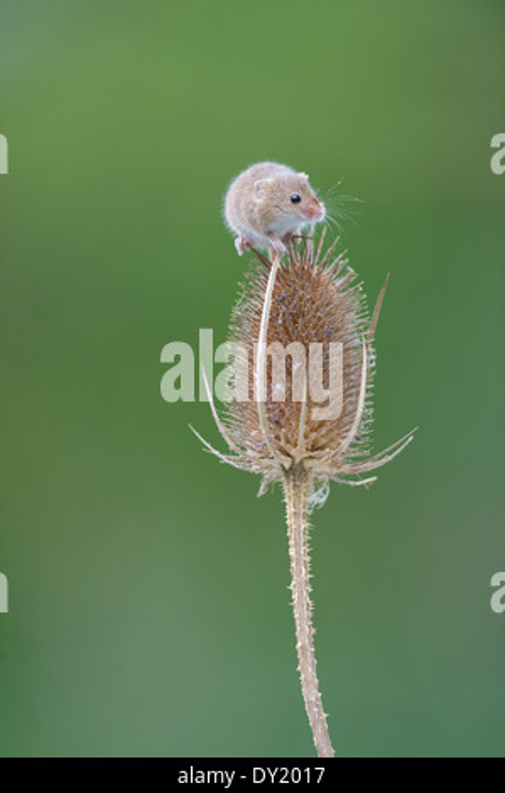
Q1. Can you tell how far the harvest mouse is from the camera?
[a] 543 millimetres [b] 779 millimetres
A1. a

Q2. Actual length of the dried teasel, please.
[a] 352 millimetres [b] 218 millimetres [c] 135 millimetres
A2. b

